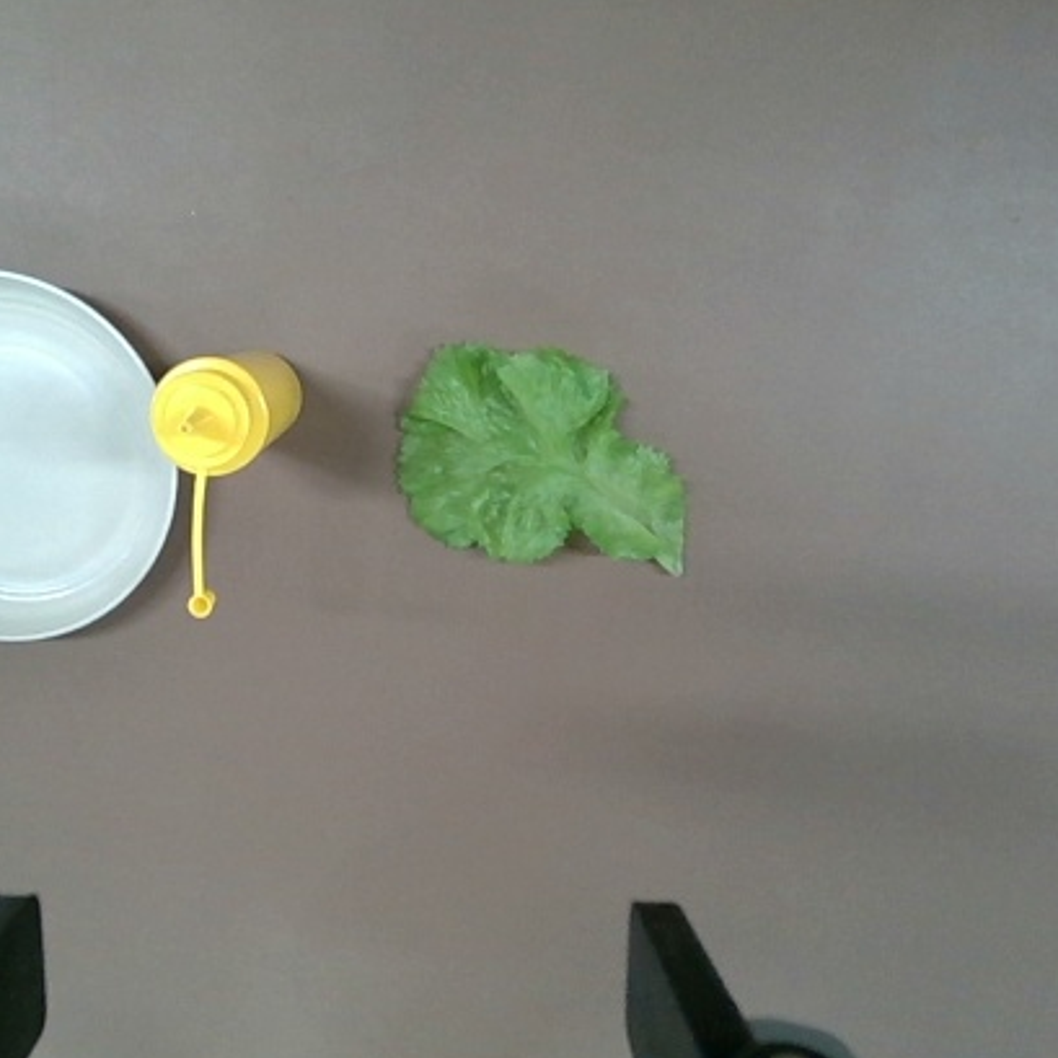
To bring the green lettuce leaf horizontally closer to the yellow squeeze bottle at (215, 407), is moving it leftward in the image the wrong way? No
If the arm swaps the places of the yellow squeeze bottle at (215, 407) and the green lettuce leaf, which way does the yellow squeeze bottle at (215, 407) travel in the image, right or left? Right
